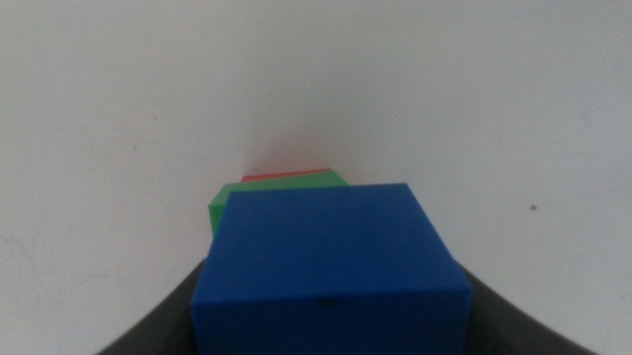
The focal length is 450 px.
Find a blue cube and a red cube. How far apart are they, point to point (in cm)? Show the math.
Blue cube: pixel (331, 266), depth ≈ 9.8 cm
Red cube: pixel (253, 177), depth ≈ 24.5 cm
Offset in the image plane ≈ 4.2 cm
Depth offset = 24.5 - 9.8 = 14.7 cm
Total distance = √(offset in the image plane² + depth offset²) = √(4.2² + 14.7²) = 15.3 cm
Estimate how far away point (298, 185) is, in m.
0.223
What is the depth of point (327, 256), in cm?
10.2
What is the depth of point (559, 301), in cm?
27.6
